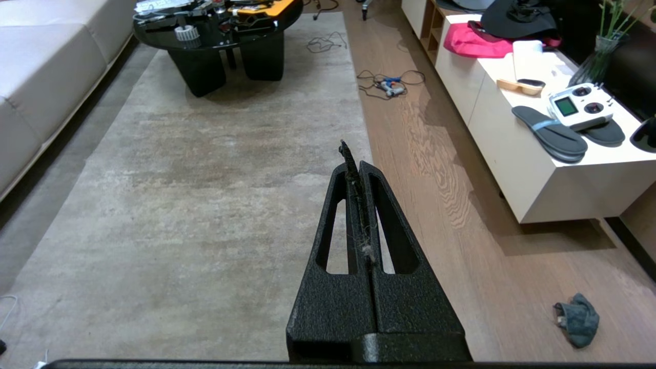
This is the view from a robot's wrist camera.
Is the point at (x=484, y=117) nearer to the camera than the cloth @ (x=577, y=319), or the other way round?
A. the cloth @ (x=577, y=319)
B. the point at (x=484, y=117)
A
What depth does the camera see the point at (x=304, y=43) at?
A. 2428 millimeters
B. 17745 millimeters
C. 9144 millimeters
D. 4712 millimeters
A
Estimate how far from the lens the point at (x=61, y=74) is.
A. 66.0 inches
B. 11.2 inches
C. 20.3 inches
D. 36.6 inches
A
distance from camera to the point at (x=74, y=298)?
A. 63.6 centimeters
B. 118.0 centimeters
B
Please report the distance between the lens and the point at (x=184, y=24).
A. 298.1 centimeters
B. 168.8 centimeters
B
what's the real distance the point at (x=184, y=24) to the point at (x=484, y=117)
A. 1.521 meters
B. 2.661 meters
A
